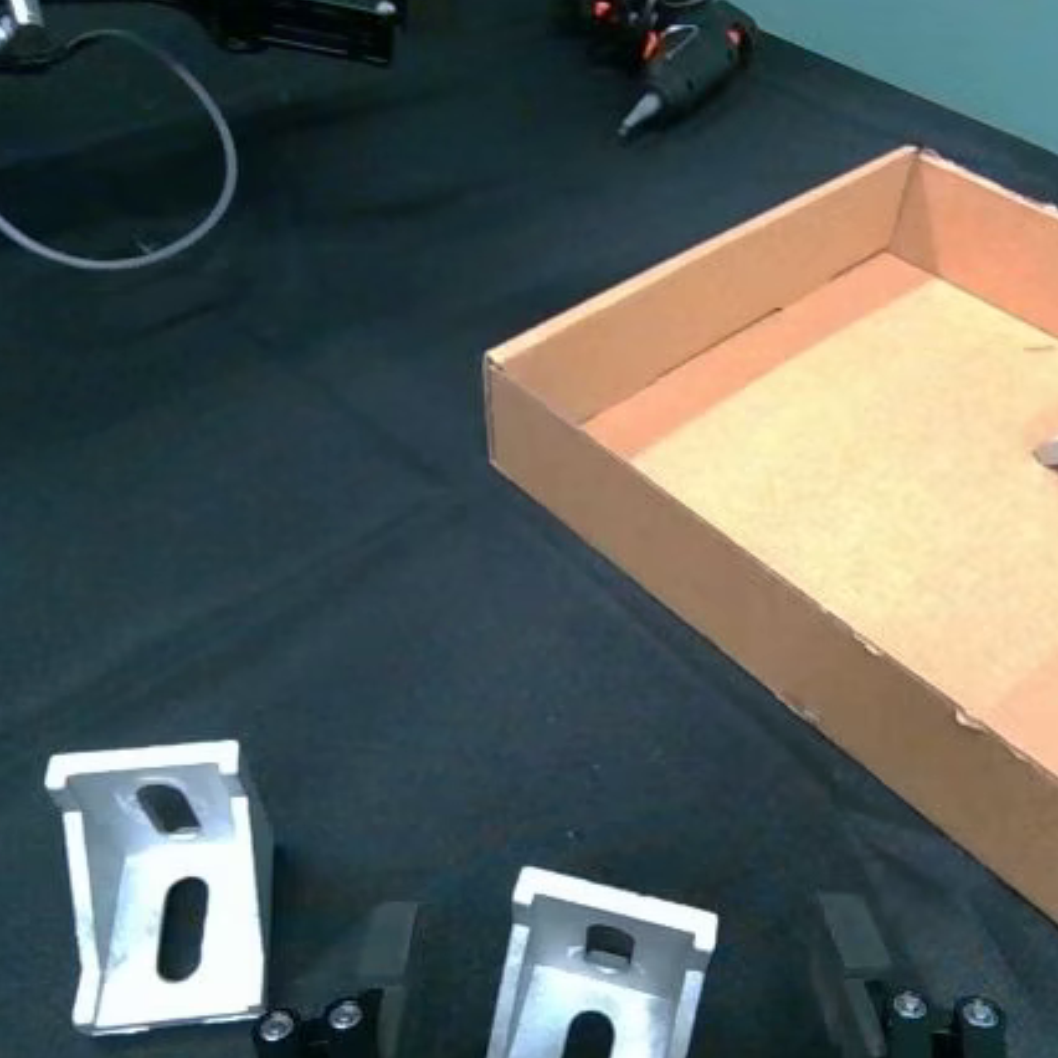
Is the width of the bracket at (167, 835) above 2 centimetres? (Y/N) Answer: Y
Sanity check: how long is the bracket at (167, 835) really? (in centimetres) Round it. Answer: 6
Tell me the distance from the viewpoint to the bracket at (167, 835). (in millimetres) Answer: 203
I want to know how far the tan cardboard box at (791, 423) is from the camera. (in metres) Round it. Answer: 0.31
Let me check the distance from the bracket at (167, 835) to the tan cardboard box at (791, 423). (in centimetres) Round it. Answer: 22
